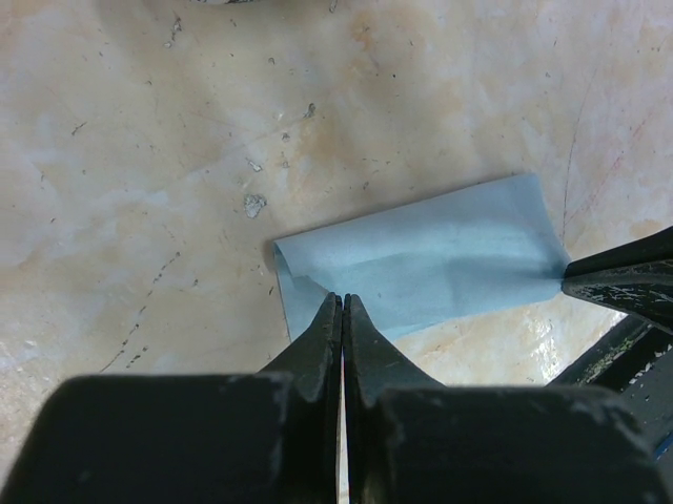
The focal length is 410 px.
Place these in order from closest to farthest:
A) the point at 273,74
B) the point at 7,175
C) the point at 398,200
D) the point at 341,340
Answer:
1. the point at 341,340
2. the point at 7,175
3. the point at 273,74
4. the point at 398,200

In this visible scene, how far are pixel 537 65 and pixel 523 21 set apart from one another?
0.073 feet

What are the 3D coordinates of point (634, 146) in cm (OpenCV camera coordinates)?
(17.3, -6.3, 24.0)

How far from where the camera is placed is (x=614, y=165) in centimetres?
23.4

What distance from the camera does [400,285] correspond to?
7.24 inches

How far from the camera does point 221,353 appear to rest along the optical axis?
0.158m

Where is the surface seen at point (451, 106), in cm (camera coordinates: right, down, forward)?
(5.0, -6.7, 18.7)

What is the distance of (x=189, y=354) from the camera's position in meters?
0.153

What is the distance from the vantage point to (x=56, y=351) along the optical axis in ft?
0.446

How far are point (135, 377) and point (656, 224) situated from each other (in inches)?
12.22

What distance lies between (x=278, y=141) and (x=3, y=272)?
100mm

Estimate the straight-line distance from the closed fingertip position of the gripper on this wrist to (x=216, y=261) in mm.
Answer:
51

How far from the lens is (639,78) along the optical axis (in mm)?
235

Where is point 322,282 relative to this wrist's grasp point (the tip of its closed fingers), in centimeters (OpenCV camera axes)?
(-0.9, -0.7, 2.2)

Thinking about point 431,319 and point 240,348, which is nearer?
point 240,348

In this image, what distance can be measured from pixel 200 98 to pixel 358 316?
0.313 ft

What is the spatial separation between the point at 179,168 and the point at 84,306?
2.24 inches

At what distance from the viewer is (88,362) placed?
14.0cm

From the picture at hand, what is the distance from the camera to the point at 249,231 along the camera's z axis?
157 millimetres

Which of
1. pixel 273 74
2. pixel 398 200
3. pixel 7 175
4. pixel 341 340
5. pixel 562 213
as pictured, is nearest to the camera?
pixel 341 340

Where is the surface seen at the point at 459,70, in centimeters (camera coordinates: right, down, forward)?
(5.3, -8.3, 18.6)

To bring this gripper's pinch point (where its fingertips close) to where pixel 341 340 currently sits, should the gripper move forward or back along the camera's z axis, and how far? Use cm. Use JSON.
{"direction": "back", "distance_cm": 4.7}

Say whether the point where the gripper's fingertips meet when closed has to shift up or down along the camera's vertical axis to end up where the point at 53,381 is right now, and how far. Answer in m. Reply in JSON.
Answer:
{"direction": "down", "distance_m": 0.024}

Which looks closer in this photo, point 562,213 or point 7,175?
point 7,175

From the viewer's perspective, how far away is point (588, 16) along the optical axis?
21.4cm

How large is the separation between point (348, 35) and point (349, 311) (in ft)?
0.368

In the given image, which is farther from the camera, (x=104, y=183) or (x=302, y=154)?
(x=302, y=154)
